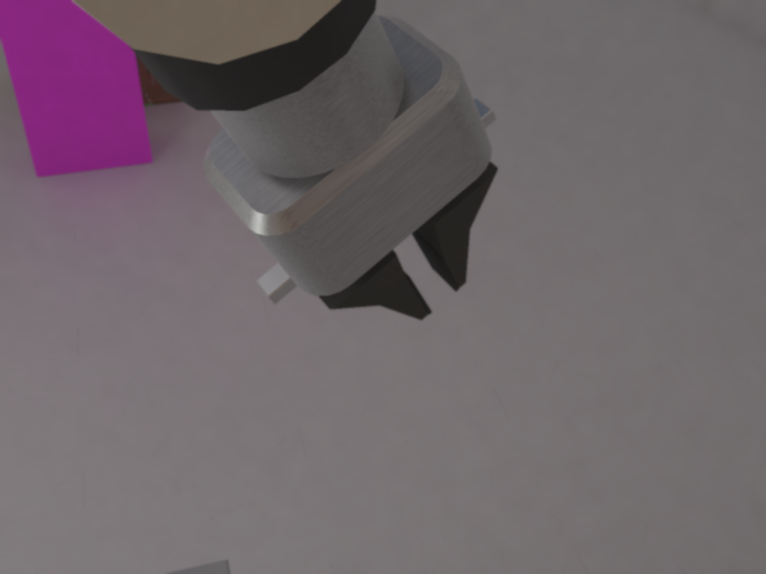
[INFO] less depth (the point at x=628, y=158 vs the point at x=323, y=63): point at x=323, y=63
[INFO] the point at x=380, y=93 distance from lens (m): 0.268
[INFO] distant one of the point at x=581, y=552, the point at x=445, y=39: point at x=445, y=39
[INFO] est. distance the point at x=154, y=0 to the point at x=377, y=268 (m): 0.156
[INFO] camera depth of the point at x=154, y=0 (m): 0.182
